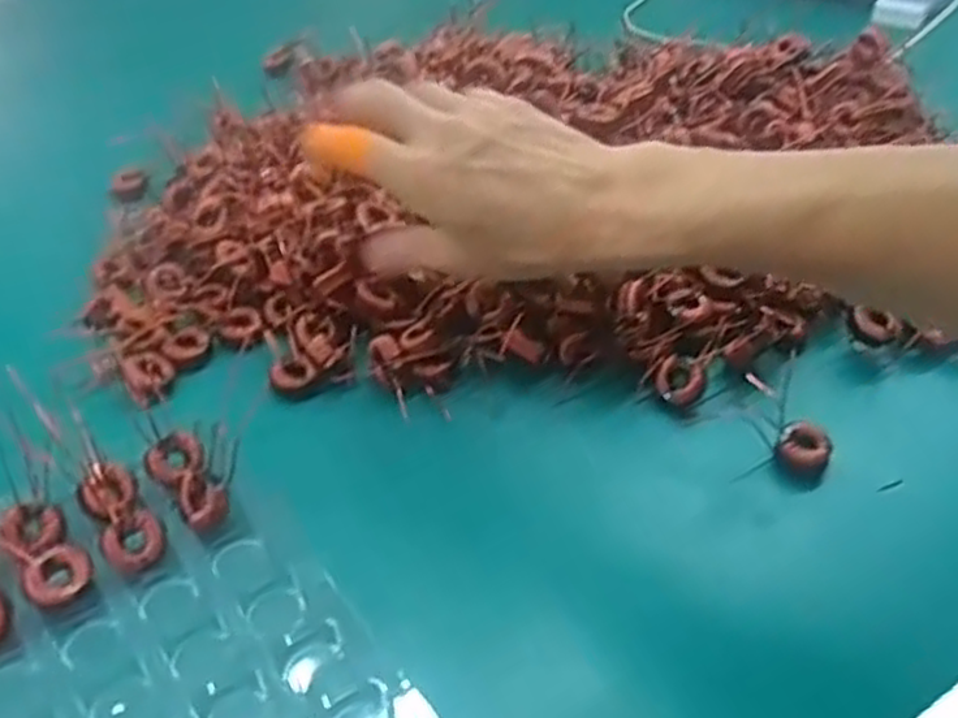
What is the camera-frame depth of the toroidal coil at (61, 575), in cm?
39.8
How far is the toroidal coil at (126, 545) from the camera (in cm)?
41.7
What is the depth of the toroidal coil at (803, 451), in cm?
45.4
